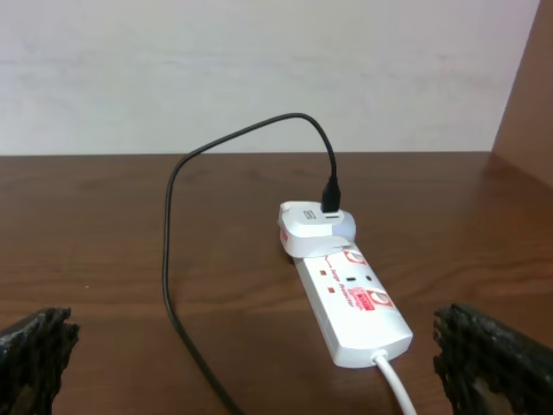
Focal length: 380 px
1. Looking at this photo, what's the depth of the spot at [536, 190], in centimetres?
56.4
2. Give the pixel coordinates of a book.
not in the image
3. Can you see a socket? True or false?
true
